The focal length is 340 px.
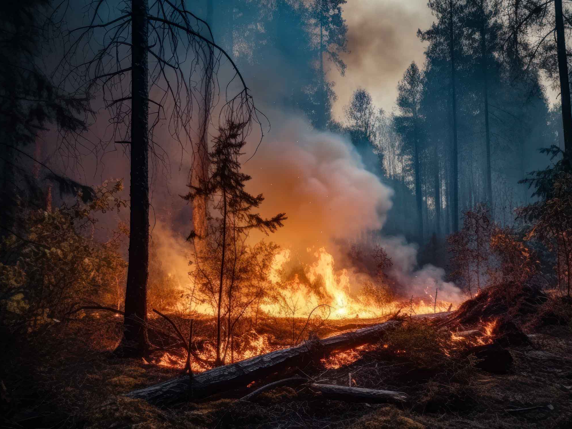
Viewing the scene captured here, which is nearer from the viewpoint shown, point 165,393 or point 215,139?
point 165,393

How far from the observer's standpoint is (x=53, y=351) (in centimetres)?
452

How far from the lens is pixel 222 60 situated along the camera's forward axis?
22846 millimetres

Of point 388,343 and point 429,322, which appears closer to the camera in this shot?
point 388,343

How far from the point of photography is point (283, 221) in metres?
19.9

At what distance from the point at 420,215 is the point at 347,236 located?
11.5m

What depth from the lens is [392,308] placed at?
13.2 meters

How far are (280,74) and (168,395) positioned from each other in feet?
82.5

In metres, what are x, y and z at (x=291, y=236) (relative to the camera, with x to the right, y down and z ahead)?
(0.39, 1.28, 20.22)

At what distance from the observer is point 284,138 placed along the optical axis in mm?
22237

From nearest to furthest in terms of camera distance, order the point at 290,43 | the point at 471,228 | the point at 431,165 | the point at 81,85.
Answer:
the point at 81,85, the point at 471,228, the point at 290,43, the point at 431,165

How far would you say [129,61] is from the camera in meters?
12.4

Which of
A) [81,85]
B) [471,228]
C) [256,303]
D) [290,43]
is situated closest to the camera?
[81,85]

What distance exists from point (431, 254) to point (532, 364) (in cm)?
2234

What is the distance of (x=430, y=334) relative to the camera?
5.29m

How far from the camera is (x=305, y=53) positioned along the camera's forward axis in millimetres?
27227

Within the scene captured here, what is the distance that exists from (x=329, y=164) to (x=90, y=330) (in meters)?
18.3

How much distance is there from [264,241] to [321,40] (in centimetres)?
2495

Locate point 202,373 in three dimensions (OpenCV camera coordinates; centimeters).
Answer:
(-108, 210, 466)

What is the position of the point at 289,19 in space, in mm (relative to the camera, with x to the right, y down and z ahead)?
(411, -14660, 25888)

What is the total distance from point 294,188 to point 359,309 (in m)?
9.01

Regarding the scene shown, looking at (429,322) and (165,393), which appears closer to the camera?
(165,393)

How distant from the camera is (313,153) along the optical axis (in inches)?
885
